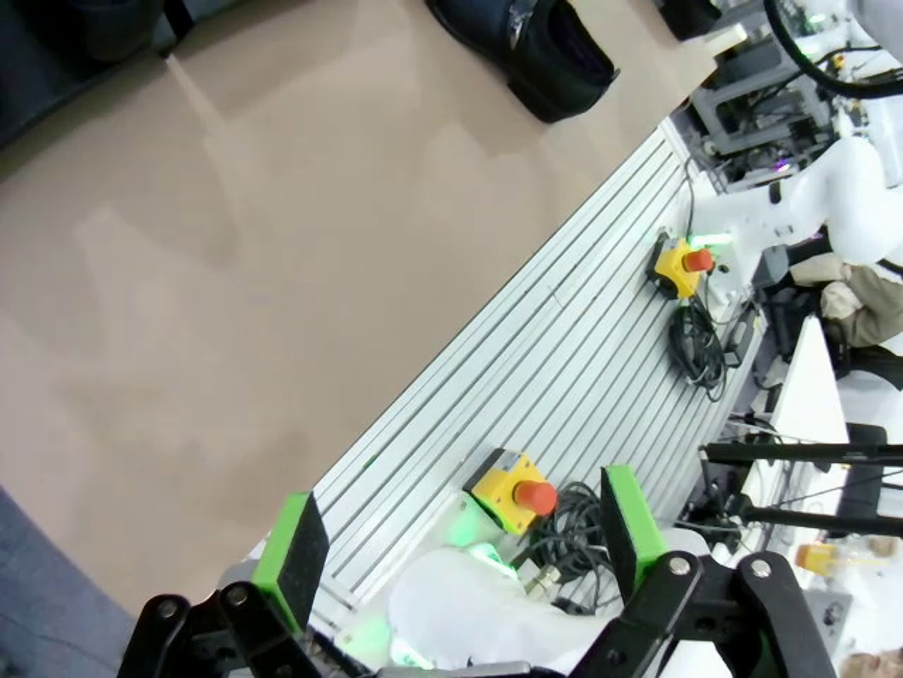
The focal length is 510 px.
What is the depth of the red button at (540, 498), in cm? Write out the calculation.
Actual span ≈ 5.1 cm
Endpoints: (513, 495), (557, 501)
Span in pixels = √((557 − 513)² + (501 − 495)²) = 44 px
Distance = focal length × actual span ÷ span in pixels = 510 × 5.1 ÷ 44 = 59.1 cm
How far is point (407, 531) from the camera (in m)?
0.578
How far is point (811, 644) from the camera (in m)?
0.065
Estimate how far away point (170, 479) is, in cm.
32.7
